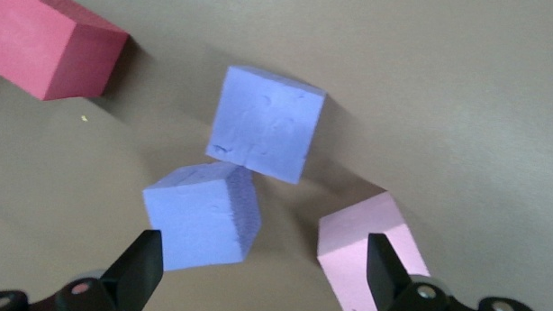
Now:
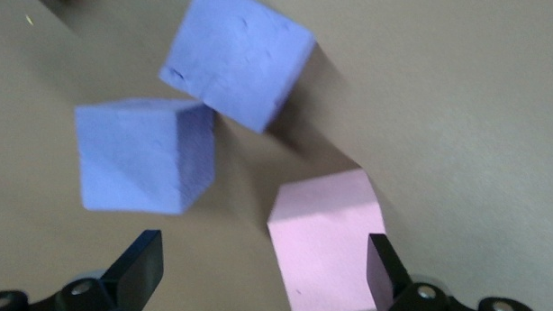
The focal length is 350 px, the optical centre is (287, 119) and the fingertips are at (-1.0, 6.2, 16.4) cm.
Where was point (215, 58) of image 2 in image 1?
[249, 130]
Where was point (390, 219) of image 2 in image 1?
[419, 231]
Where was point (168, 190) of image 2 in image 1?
[230, 244]
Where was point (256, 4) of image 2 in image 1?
[275, 83]
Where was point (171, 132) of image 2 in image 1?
[224, 196]
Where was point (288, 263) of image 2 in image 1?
[340, 287]
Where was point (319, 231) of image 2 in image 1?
[361, 255]
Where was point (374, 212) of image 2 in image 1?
[403, 231]
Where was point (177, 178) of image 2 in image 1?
[235, 232]
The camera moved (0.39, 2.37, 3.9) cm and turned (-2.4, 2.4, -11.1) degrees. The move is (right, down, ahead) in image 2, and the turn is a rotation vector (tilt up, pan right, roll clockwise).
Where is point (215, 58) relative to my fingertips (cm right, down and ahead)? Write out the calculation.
Same point in image 1: (249, 130)
Lens distortion: small
Without the rotation = (249, 130) rotated by (2.4, -2.4, 11.1) degrees = (234, 106)
Disparity in y = 106 - 58 = 48 px
Pixels from centre = 106 - 119 = -13 px
Depth = (focal length * move down - pixels from centre * move ahead) / disparity = (350 * 2.37 - (-13) * 3.9) / 48 = (829.5 - (-50.7)) / 48 = 880.2 / 48 = 18.3 cm
Right of the camera = (x - centre x) * depth / focal length = (215 - 287) * 18.3 / 350 = -3.8 cm
Down from the camera = (y - centre y) * depth / focal length = (58 - 119) * 18.3 / 350 = -3.2 cm
From the fingertips = (right, down, depth) - fingertips = (-3.8, -3.2, 18.3) - (-1.0, 6.2, 16.4) = (-2.8, -9.4, 1.9) cm
If I closed now, would that point be between the fingertips? no
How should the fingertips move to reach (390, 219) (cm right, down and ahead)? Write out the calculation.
Same point in image 1: (419, 231)
Lens distortion: small
Without the rotation = (419, 231) rotated by (2.4, -2.4, 11.1) degrees = (379, 235)
Disparity in y = 235 - 219 = 16 px
Pixels from centre = 235 - 119 = 116 px
Depth = (focal length * move down - pixels from centre * move ahead) / disparity = (350 * 2.37 - 116 * 3.9) / 16 = (829.5 - 452.4) / 16 = 377.1 / 16 = 23.6 cm
Right of the camera = (x - centre x) * depth / focal length = (390 - 287) * 23.6 / 350 = 6.9 cm
Down from the camera = (y - centre y) * depth / focal length = (219 - 119) * 23.6 / 350 = 6.7 cm
From the fingertips = (right, down, depth) - fingertips = (6.9, 6.7, 23.6) - (-1.0, 6.2, 16.4) = (7.9, 0.5, 7.2) cm
If I closed now, would that point be between the fingertips? no
